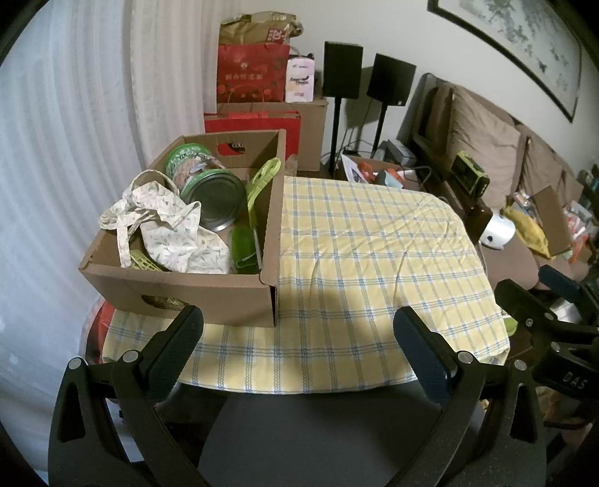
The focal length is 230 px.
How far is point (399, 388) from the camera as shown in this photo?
19.9 cm

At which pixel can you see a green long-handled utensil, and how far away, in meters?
(252,196), 0.307 meters

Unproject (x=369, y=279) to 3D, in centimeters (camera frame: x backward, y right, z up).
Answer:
(-30.5, 9.9, -5.4)

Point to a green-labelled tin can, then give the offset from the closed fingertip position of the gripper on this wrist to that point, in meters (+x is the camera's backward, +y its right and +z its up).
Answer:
[210,184], offset (-0.158, -0.118, 0.111)

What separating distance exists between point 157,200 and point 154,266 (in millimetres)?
81

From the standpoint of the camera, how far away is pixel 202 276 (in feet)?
0.61

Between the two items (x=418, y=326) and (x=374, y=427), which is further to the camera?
(x=374, y=427)

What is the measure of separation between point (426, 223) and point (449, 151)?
67.5cm

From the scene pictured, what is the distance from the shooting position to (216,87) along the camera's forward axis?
58.1cm

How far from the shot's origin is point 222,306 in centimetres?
20.6

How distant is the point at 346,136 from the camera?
1.12 metres

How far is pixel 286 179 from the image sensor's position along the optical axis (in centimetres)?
46.1

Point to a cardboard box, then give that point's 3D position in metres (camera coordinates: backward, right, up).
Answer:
(195,290), at (-0.185, -0.090, -0.044)

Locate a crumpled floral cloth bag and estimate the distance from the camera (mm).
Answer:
(169, 229), 229 mm

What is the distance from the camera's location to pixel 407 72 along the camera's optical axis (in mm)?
701

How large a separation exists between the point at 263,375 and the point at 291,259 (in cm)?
16.1

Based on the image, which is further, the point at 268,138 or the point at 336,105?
the point at 336,105

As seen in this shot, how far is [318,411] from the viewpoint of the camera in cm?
18.4

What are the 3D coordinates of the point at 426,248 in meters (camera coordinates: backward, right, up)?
(-0.358, 0.225, -0.014)

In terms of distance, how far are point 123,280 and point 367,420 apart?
284mm

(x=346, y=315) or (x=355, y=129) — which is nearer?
(x=346, y=315)
